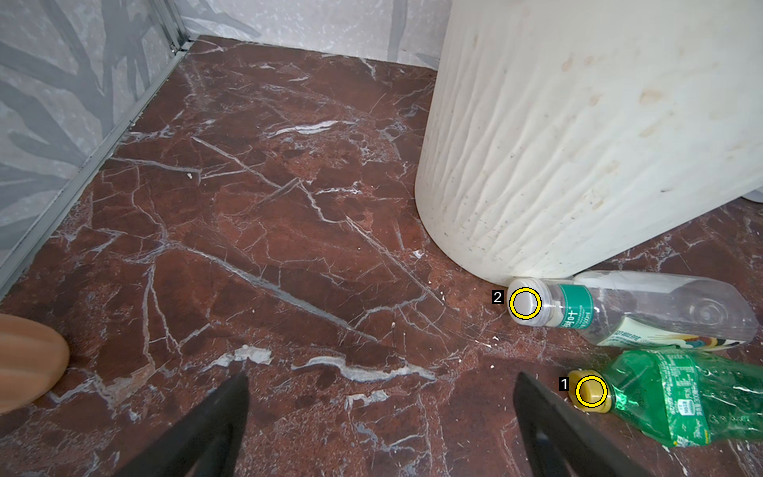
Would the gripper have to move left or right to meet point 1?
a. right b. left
a
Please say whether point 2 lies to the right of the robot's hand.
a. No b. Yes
b
